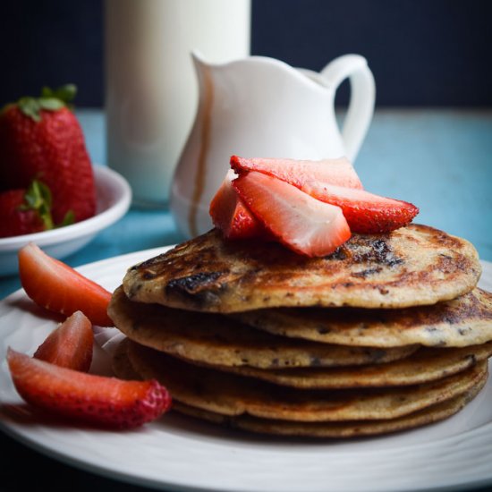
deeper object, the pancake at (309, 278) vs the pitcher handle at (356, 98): the pitcher handle
